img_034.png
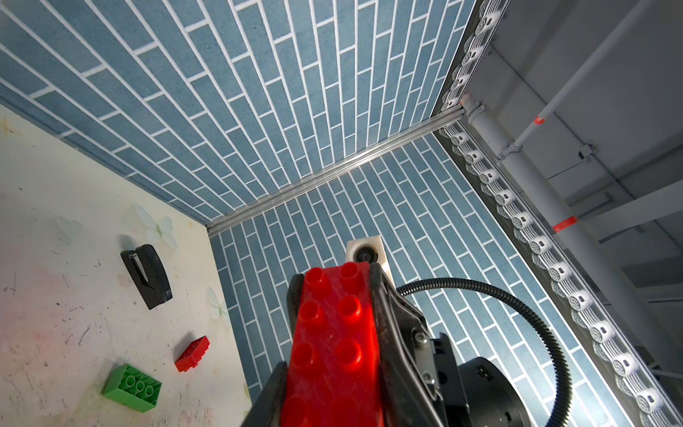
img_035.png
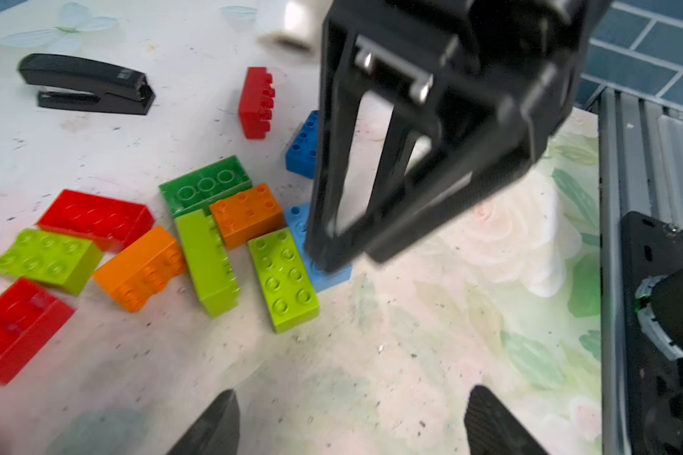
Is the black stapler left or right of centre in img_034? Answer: Left
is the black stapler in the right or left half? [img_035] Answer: Left
